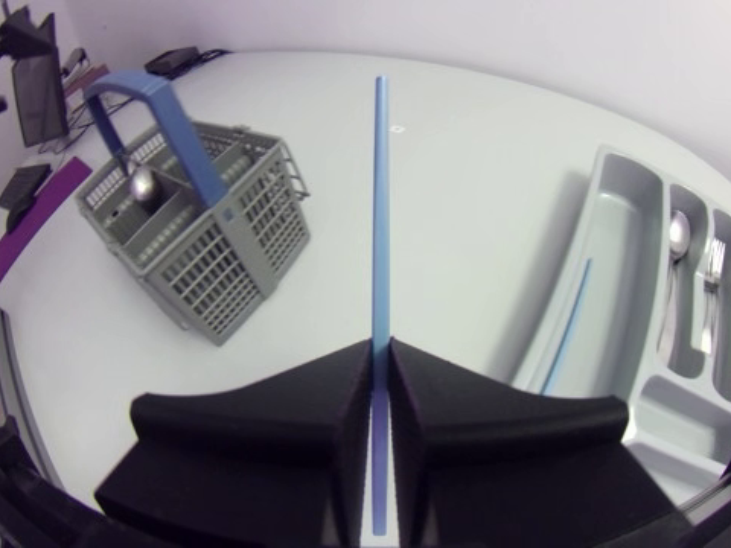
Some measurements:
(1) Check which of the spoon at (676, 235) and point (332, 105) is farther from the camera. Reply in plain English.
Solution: Point (332, 105) is further.
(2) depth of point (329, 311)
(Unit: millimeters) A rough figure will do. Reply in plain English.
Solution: It's roughly 295 millimeters from the lens.
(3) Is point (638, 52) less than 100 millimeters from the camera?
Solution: No
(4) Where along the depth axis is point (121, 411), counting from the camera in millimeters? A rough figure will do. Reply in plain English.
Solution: It's roughly 256 millimeters from the lens.
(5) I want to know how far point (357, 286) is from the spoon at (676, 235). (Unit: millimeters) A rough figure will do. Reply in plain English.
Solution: 346 millimeters
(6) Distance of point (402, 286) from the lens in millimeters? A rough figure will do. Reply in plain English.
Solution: It's 300 millimeters away.
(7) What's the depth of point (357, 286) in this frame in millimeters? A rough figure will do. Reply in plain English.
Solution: 306 millimeters.
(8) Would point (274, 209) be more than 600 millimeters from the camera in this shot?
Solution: No
